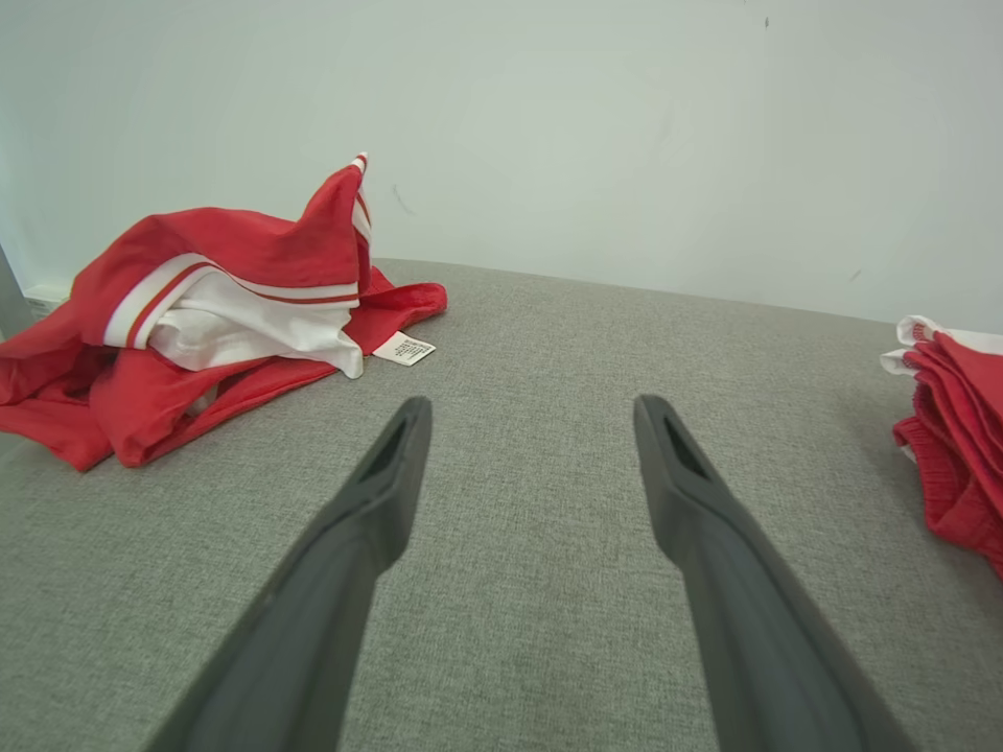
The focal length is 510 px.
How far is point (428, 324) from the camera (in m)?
0.36
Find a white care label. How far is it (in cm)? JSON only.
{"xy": [403, 351], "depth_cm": 31.8}
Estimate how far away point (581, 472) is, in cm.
23.8
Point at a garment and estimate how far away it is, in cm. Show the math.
Location: (231, 301)
Opposite edges: (143, 219), (225, 420)
Apparent size = √((225 − 143)² + (420 − 219)²) = 217 px
True size ≈ 10.4 cm
Distance = focal length × true size ÷ apparent size = 510 × 10.4 ÷ 217 = 24.4 cm
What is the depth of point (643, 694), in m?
0.17
